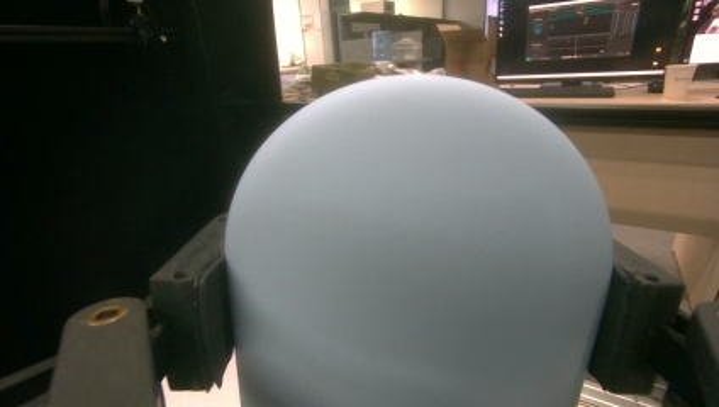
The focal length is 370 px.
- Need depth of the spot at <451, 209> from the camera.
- I'd say 6.3 centimetres.
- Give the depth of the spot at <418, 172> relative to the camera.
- Somewhere near 6.5 centimetres.
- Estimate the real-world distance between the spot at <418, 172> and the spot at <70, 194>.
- 124.8 centimetres or so.
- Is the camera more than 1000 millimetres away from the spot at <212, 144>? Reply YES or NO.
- YES.
